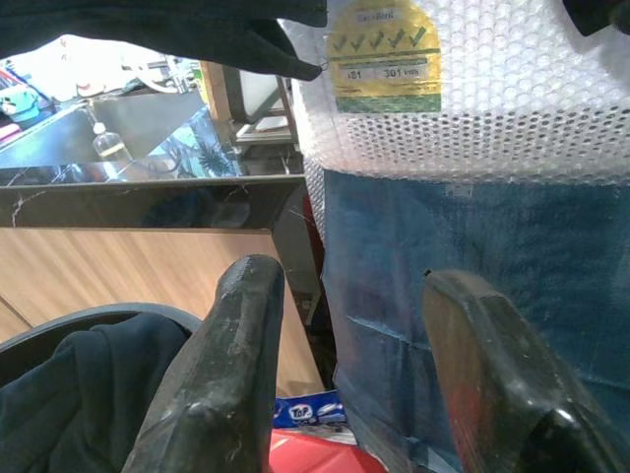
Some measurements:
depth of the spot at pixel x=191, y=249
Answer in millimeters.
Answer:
About 690 mm
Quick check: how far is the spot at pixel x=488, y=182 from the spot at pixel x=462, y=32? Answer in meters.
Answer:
About 0.12 m
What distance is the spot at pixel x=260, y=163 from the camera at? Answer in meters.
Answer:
About 0.57 m
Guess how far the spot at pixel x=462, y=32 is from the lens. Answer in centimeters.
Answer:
About 25 cm
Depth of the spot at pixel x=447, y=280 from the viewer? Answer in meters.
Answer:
About 0.09 m
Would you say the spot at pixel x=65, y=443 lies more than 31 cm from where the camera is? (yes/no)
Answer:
No
